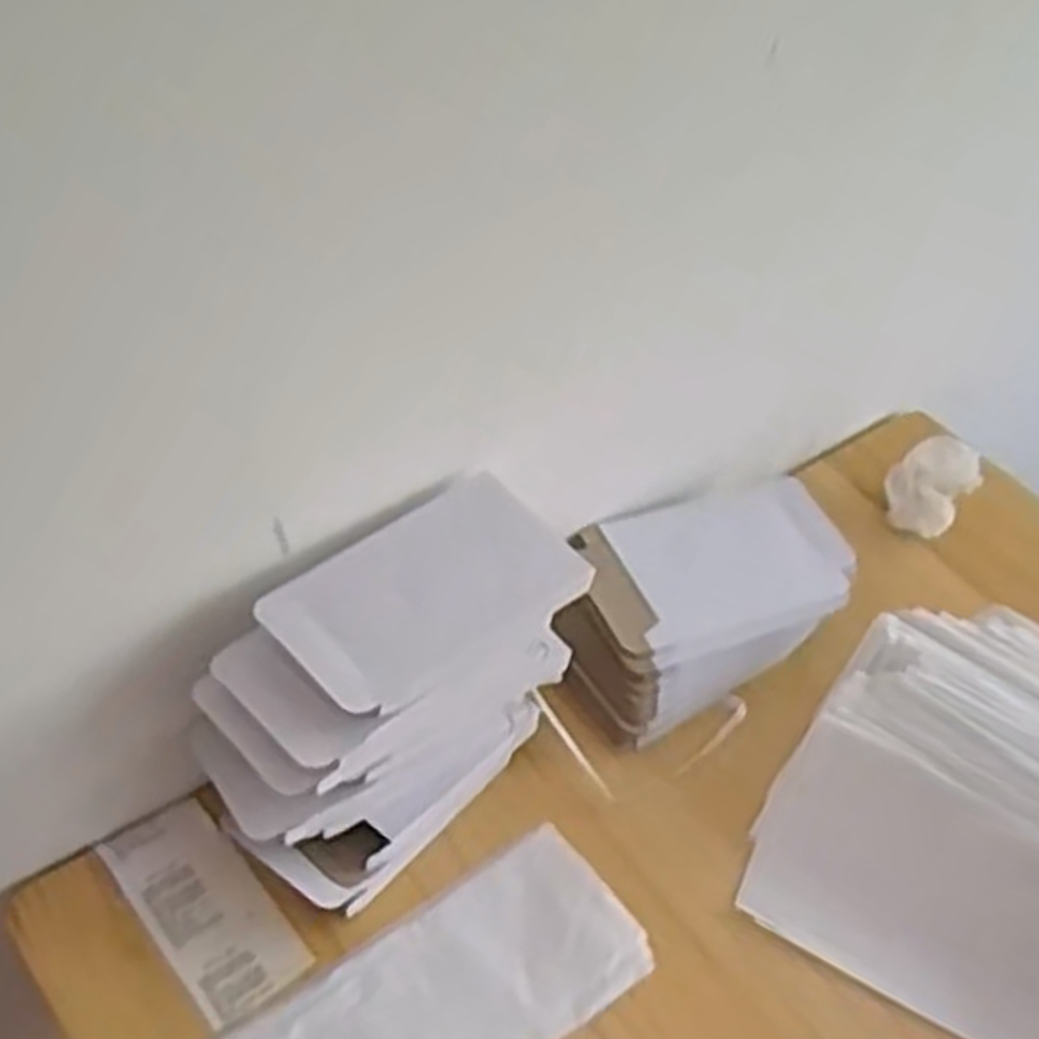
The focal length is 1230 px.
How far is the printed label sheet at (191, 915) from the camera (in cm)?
64.6
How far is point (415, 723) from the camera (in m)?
0.592
